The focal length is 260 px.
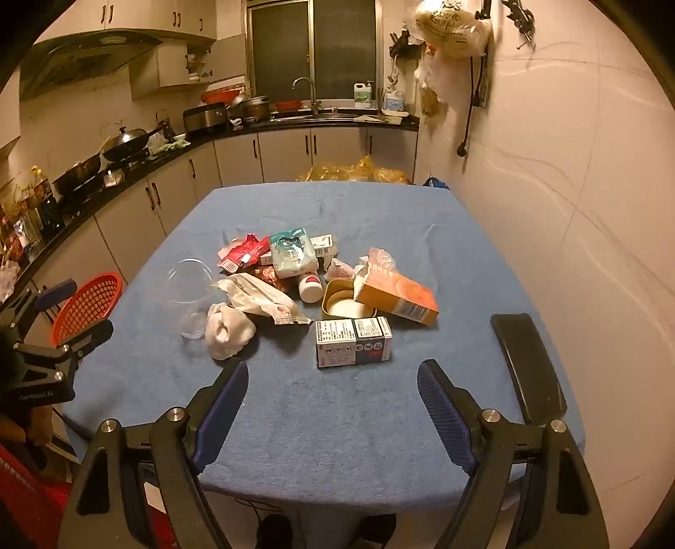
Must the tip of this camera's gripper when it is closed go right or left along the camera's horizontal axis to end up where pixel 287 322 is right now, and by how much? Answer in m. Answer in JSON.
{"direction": "left", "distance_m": 0.047}

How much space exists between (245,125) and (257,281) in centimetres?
181.5

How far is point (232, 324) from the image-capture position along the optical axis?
25.7cm

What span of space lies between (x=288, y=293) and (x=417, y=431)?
23.6 centimetres

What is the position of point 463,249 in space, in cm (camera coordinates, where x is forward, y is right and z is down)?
(42.9, 24.0, -7.6)

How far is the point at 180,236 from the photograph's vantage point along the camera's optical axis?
0.478m

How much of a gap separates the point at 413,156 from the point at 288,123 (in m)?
0.836

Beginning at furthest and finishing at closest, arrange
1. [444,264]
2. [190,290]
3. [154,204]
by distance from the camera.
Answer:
1. [154,204]
2. [444,264]
3. [190,290]

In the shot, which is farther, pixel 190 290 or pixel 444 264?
pixel 444 264

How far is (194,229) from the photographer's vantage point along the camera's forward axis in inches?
19.54

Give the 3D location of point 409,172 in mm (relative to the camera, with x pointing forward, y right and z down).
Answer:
(1550, 520, -796)

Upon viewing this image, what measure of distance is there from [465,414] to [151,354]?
342 millimetres

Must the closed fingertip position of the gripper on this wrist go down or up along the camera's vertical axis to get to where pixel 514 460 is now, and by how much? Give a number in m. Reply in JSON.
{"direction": "down", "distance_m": 0.018}

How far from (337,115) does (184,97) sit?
1.457 metres

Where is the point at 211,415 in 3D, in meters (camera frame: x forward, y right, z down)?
(0.073, -0.040, 0.041)

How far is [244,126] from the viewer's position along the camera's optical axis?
1538mm

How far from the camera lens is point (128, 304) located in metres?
0.331

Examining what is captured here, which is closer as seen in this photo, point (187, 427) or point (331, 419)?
point (187, 427)

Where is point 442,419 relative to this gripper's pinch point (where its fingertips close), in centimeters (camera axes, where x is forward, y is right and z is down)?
(-4.5, 4.1, 1.2)

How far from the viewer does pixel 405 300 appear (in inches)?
11.24

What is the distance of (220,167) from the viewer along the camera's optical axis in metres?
1.606

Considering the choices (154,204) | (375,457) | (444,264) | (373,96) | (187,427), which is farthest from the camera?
(373,96)

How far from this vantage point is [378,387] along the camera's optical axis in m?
0.250

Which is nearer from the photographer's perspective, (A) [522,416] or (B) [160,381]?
(A) [522,416]

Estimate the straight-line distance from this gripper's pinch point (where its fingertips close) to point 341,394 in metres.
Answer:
0.134

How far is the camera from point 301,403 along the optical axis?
0.238 m

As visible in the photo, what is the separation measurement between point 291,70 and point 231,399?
7.701 feet
